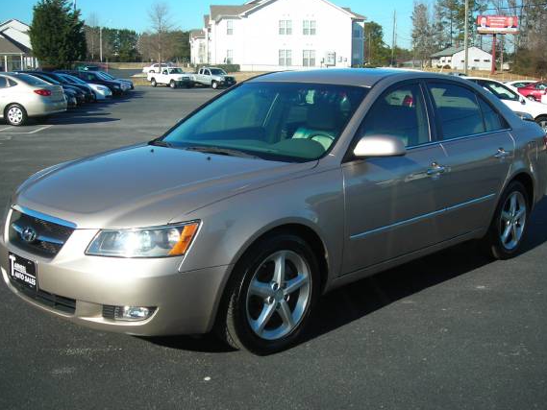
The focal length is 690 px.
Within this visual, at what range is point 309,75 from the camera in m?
5.28

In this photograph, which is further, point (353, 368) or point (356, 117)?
point (356, 117)

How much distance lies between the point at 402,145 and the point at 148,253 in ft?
5.87

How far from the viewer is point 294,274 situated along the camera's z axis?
13.8ft

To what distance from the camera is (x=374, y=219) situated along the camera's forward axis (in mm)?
4503

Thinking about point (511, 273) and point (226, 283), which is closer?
point (226, 283)

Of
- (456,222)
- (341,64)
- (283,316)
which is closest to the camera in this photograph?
(283,316)

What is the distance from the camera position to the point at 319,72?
532cm

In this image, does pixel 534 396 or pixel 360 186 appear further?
pixel 360 186

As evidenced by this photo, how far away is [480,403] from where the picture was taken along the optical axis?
3466 millimetres

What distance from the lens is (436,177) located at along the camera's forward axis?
498 centimetres

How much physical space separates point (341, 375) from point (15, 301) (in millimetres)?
2459

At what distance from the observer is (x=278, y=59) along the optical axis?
240ft

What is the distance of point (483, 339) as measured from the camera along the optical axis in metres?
4.33

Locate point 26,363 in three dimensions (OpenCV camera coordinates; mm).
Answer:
(-1390, 892, 3871)

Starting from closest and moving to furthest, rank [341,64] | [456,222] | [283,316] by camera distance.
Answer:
1. [283,316]
2. [456,222]
3. [341,64]

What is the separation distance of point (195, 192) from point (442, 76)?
2.71m

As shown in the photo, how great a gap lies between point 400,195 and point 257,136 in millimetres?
1065

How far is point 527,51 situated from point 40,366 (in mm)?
72721

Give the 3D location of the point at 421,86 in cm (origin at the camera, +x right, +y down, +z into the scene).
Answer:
(112, -89, 521)

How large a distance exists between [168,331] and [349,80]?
2.34 meters

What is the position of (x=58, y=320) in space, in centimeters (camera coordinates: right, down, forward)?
(-141, 75, 450)

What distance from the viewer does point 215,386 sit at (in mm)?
3614
